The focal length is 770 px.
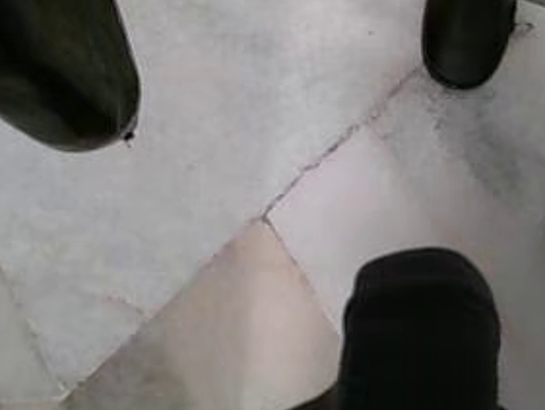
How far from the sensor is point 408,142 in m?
0.605

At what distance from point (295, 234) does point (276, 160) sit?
0.200ft

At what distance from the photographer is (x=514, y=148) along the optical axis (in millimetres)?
594

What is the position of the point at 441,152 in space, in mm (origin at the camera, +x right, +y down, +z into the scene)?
(134, -42, 601)

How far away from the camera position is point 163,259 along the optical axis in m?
0.638

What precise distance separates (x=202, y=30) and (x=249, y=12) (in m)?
0.040

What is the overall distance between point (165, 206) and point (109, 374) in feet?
0.471

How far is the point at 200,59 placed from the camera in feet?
2.073

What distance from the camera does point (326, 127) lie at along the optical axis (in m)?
0.615

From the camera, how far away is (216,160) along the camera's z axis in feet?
2.066

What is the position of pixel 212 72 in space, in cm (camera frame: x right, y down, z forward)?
(-4.8, -10.7, 63.1)

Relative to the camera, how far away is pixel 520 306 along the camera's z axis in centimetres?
59.4

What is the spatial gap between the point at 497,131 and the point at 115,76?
0.539 metres

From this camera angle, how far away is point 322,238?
61.7 cm

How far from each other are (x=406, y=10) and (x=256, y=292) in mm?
255

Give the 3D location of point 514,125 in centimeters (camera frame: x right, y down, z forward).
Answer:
(19.2, -6.3, 59.3)

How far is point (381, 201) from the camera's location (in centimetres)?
60.9

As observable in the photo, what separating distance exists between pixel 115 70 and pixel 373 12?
539 millimetres
